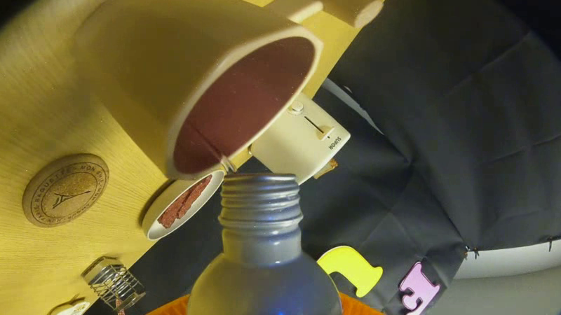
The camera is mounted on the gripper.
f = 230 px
Q1. Which is further into the scene, the cup near column 202, row 78 or point column 76, row 265?
A1. point column 76, row 265

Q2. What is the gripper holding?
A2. A grey metallic bottle

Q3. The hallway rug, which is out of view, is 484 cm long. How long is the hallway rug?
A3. 484 cm

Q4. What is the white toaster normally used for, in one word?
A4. Toasting

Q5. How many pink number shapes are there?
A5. Just one

